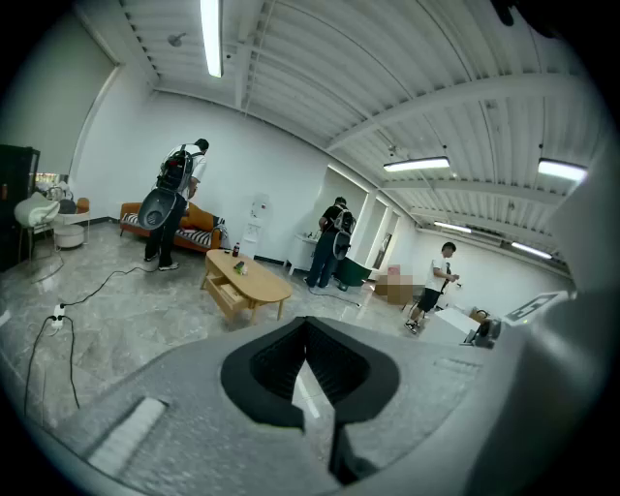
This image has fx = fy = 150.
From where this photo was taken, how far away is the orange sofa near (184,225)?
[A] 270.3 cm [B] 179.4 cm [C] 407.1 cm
B
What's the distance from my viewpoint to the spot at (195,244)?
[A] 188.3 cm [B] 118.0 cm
A
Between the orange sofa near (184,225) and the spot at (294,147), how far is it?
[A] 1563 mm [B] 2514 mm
B
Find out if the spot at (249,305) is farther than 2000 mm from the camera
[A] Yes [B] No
B
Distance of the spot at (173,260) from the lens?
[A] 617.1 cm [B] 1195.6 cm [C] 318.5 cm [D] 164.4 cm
D
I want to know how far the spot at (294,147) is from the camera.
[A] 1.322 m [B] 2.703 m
B
